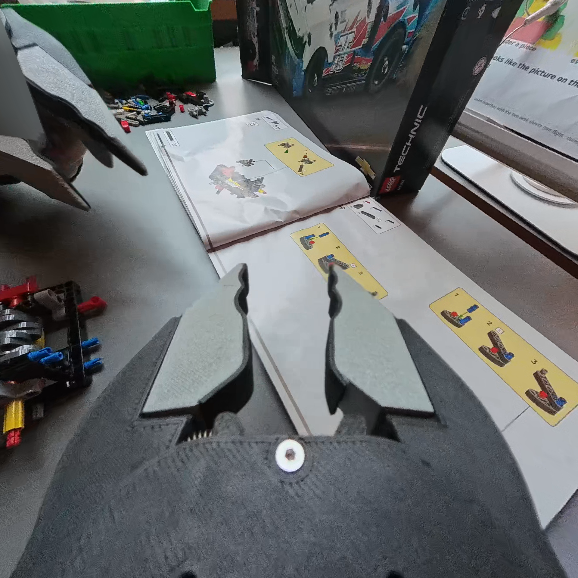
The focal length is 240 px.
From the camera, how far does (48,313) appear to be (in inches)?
7.10

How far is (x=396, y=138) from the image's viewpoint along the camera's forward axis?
0.739ft

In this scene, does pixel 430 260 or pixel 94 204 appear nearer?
pixel 430 260

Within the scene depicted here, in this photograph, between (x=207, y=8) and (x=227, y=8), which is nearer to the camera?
(x=207, y=8)

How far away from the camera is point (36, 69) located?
157mm

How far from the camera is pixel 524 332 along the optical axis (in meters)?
0.187

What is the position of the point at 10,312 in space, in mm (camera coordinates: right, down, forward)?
(-174, 15, 152)

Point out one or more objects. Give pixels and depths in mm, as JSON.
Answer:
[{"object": "upright box", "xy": [359, 93], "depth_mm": 259}, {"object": "green bin", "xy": [125, 40], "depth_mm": 384}]

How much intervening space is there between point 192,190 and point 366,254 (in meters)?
0.200

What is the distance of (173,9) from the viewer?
378 mm

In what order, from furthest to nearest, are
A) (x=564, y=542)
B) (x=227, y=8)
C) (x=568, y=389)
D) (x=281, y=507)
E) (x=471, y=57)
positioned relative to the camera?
1. (x=227, y=8)
2. (x=471, y=57)
3. (x=568, y=389)
4. (x=564, y=542)
5. (x=281, y=507)

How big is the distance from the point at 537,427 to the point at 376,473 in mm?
179

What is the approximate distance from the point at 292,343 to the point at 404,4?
0.274m

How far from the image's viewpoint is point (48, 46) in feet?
0.539

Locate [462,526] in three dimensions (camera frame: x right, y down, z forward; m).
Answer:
(0.029, 0.040, 0.041)

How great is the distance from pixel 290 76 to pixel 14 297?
1.503 feet

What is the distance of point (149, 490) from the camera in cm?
4.5

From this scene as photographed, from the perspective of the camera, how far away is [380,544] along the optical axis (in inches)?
1.54
